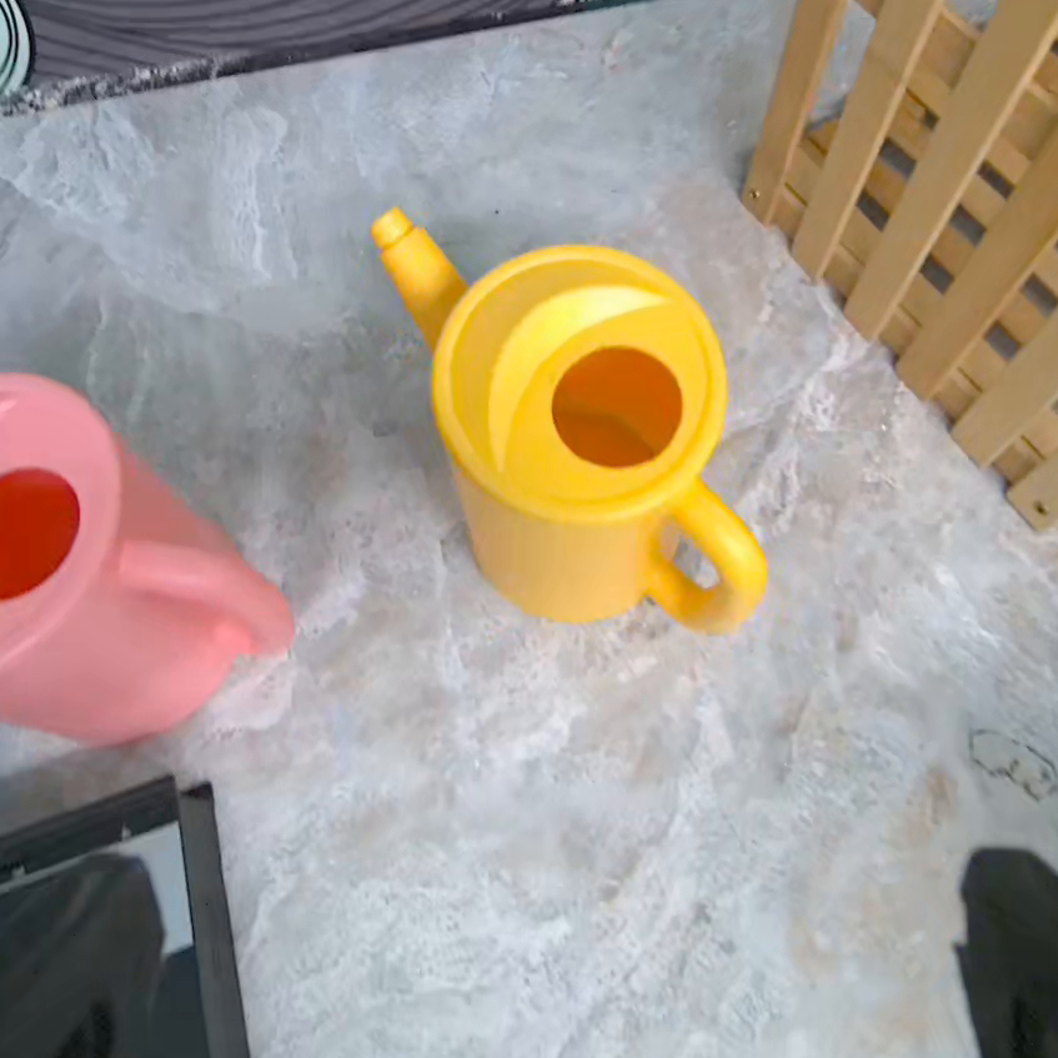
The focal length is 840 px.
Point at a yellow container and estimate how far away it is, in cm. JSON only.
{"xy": [581, 367], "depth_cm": 27.3}
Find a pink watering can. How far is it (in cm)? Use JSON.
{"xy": [64, 571], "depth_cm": 24.2}
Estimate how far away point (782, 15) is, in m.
0.497
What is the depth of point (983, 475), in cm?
37.3
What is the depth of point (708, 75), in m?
0.478
